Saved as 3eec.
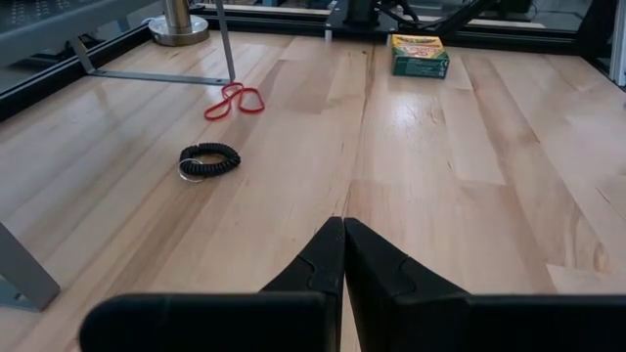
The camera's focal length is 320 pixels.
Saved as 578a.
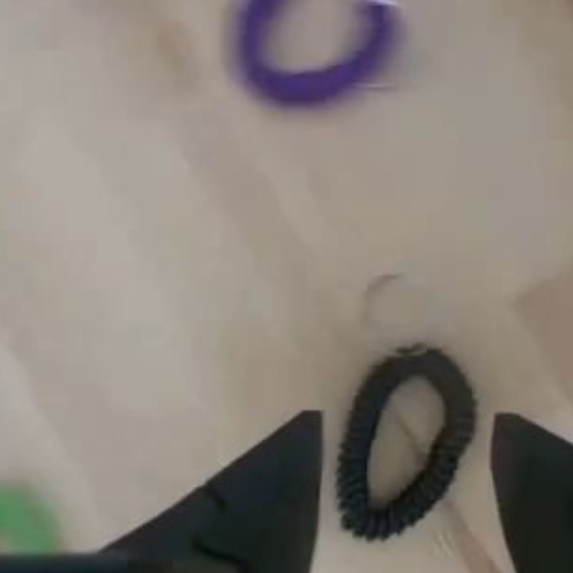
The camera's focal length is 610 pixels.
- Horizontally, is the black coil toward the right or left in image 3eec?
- Left
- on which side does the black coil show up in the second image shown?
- Right
